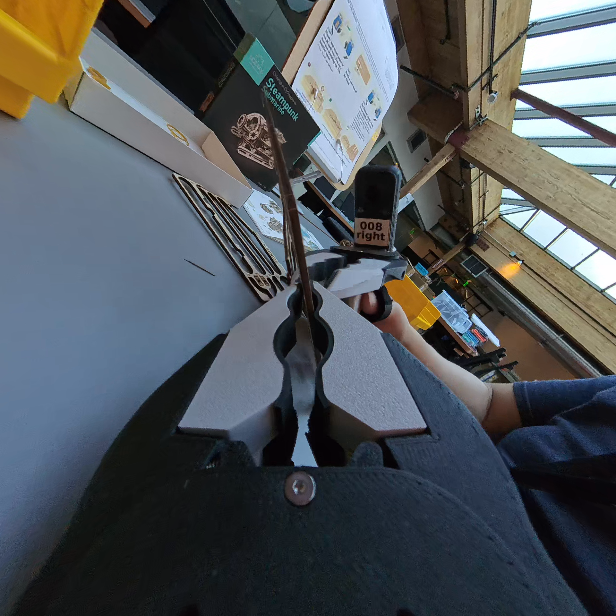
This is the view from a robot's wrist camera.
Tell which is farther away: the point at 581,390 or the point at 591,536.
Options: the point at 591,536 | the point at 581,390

the point at 581,390

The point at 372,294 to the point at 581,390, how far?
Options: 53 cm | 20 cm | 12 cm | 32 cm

32 cm

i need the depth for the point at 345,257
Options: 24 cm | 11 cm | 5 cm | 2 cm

24 cm

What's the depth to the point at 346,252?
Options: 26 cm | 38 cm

26 cm

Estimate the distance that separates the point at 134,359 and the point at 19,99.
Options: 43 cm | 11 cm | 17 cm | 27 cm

17 cm

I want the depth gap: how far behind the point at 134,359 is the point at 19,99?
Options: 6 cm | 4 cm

4 cm

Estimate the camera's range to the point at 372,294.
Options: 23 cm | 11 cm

23 cm

